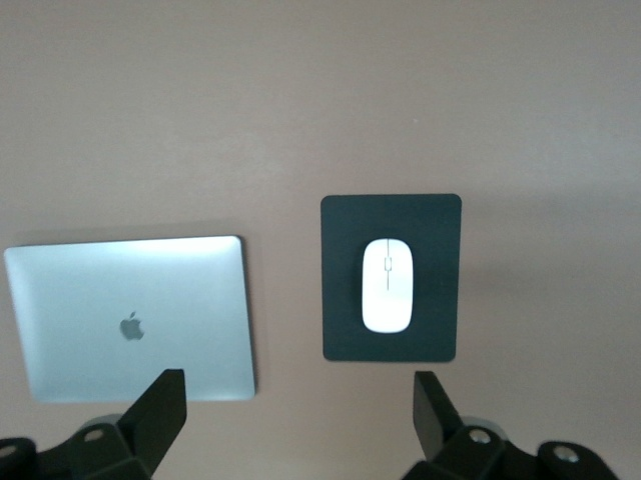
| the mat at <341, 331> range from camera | 19.1 in |
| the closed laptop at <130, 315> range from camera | 19.3 in |
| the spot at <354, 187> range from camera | 17.9 in |
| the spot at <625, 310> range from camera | 18.1 in |
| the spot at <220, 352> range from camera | 19.3 in |
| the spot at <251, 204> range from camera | 18.3 in |
